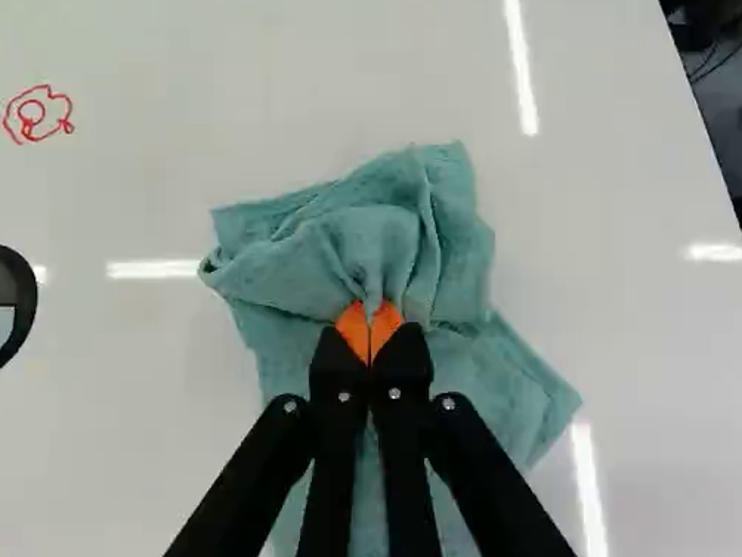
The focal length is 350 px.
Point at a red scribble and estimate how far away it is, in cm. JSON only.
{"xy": [33, 114], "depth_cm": 25.3}
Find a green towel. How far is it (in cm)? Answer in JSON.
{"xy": [354, 241], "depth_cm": 16.1}
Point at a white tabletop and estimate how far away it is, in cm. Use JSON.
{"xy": [102, 475], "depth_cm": 19.6}
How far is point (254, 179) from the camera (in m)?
0.239
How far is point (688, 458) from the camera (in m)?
0.195
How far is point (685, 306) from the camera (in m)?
0.216
